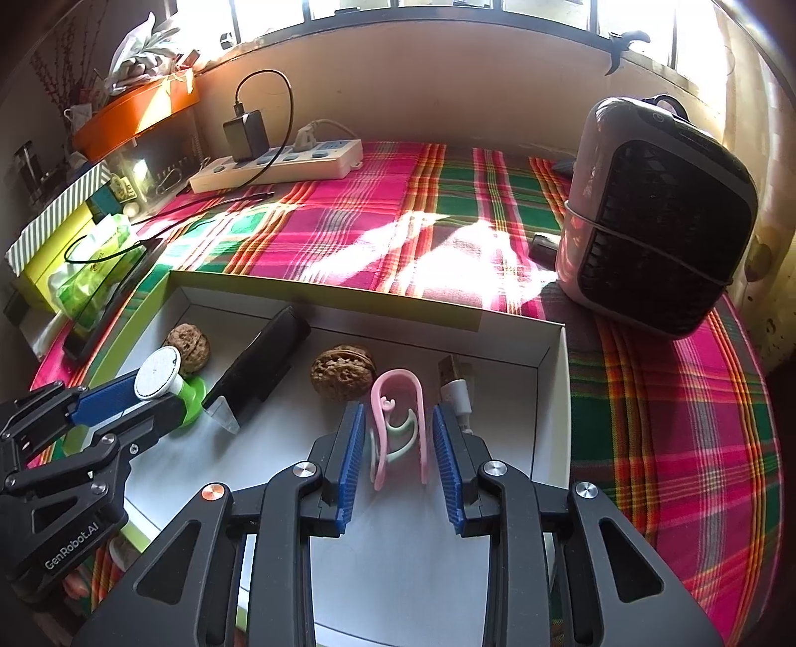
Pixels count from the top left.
### On a mirror-reversed display of this view, which side of the walnut seen at (x=344, y=372) would the small heater seen at (x=650, y=272) show up on, left or right?
left

### Is the walnut seen at (x=344, y=372)'s pixel column index in the image lower than the small heater seen at (x=650, y=272)'s?
yes

### Counting pixel rows from the top of the image, which of the small heater seen at (x=650, y=272) or the walnut seen at (x=344, y=372) has the lower row index?
the small heater

